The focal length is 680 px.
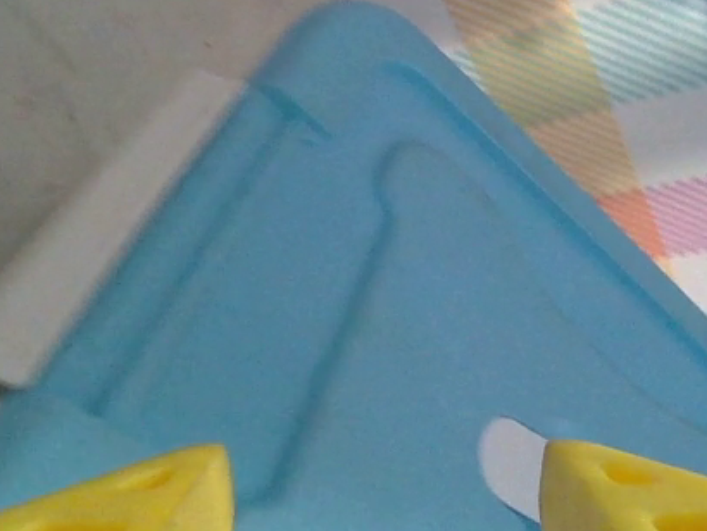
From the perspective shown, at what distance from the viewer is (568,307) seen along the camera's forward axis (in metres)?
0.26

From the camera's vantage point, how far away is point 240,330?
0.17 m

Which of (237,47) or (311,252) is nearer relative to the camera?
(311,252)

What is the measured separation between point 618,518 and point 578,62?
48.8cm

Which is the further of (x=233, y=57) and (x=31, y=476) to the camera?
(x=233, y=57)

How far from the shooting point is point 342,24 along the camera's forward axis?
0.715 feet

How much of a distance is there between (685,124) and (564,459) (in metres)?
0.50

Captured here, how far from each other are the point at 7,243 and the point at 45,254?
7.18 inches

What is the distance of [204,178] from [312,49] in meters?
0.07

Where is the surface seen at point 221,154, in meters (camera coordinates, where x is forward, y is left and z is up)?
(0.173, 0.034, 0.029)

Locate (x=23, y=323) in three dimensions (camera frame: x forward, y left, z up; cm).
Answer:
(13.4, 6.4, -1.1)

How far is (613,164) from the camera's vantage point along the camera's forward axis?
0.56m

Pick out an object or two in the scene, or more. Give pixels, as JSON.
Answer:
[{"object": "lid", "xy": [407, 323]}]

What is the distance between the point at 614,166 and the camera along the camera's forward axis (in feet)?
1.83

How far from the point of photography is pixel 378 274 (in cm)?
21.0

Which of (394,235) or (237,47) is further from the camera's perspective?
(237,47)

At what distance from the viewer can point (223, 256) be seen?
17.0 cm

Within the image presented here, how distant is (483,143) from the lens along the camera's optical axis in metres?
0.25
